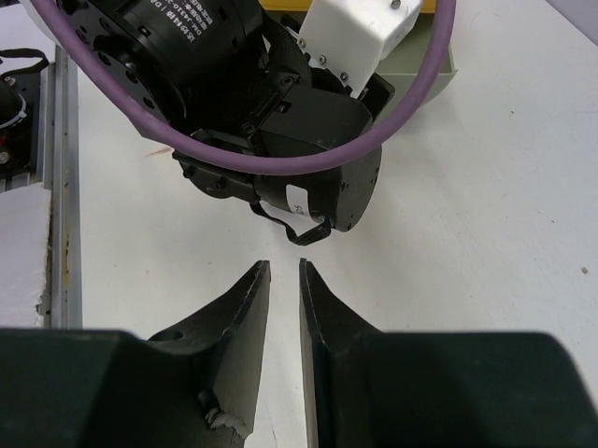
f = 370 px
<question>For this image, determine the depth of the point at (50,94).
[A] 52.5 centimetres
[B] 32.8 centimetres
[C] 84.0 centimetres</question>
<answer>A</answer>
<question>For this image, determine the depth of the point at (477,134).
[A] 23.0 centimetres
[B] 81.3 centimetres
[C] 43.2 centimetres
[D] 153.0 centimetres</question>
<answer>C</answer>
<question>For this image, determine the depth of the point at (406,283).
[A] 35.3 centimetres
[B] 49.7 centimetres</question>
<answer>A</answer>
